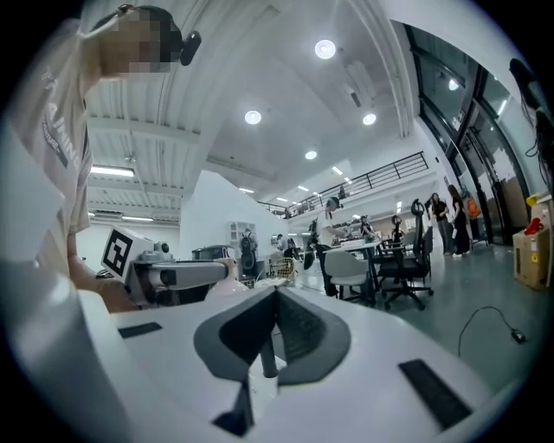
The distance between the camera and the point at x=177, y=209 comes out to 13.1 feet.
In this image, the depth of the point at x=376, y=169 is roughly 14.6 feet.
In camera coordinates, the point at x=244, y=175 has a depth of 22.4 feet.
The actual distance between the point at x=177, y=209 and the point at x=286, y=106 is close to 17.1 feet.
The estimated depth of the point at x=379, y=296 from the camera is 4.5 feet.
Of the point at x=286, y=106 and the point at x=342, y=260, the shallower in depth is the point at x=342, y=260.
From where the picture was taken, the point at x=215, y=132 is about 4.5 feet away.
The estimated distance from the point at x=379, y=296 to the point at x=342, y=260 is 3.3 feet.
